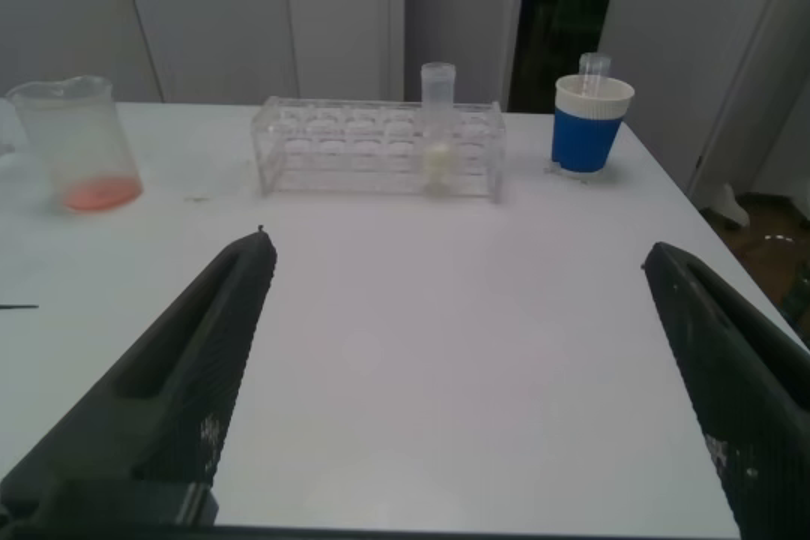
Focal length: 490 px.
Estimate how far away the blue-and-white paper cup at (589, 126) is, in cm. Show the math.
Physical span ≈ 6.3 cm
Opposite edges: (554, 123), (617, 129)
Span in pixels = √((617 - 554)² + (129 - 123)²) = 63 px
Depth = focal length · physical span / span in pixels = 490 · 6.3 / 63 = 49.0 cm
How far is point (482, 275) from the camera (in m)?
0.398
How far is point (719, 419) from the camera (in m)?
0.091
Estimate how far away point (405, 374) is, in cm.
31.9
